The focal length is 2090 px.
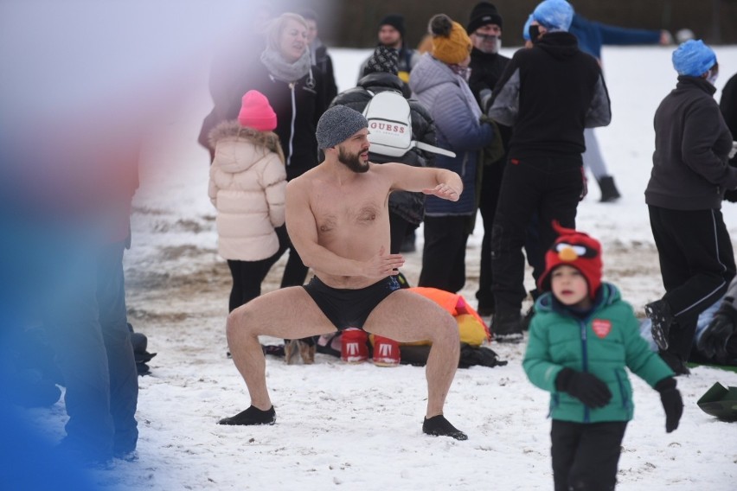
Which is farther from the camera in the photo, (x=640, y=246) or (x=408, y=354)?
(x=640, y=246)

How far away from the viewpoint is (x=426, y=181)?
10.4 meters

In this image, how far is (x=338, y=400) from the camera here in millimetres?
11570

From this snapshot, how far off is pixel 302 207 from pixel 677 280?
367cm

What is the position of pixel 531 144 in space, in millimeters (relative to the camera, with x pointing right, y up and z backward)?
(1079, 667, -13805)

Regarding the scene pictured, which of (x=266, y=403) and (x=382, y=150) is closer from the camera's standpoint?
(x=266, y=403)

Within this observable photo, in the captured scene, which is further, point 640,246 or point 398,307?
point 640,246

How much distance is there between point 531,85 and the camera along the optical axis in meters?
13.6

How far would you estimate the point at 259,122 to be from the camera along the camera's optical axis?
13016mm

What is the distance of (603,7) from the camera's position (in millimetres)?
47125

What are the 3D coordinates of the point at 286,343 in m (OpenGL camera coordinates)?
(-0.52, -0.62, -13.18)

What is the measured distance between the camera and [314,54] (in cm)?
1834

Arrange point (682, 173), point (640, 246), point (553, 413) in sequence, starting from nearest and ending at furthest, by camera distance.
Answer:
1. point (553, 413)
2. point (682, 173)
3. point (640, 246)

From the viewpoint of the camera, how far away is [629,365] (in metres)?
7.41

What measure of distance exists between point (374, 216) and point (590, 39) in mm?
13721

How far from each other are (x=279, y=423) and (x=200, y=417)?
432mm

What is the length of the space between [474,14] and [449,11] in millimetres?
29285

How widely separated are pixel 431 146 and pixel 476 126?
123cm

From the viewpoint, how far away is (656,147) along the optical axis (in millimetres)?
12836

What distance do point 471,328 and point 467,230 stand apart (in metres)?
2.04

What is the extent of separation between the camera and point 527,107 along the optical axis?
13.8 metres

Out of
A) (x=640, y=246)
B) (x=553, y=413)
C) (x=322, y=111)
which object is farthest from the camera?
(x=640, y=246)

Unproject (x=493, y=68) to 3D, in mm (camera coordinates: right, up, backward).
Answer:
(945, 1337, -15773)
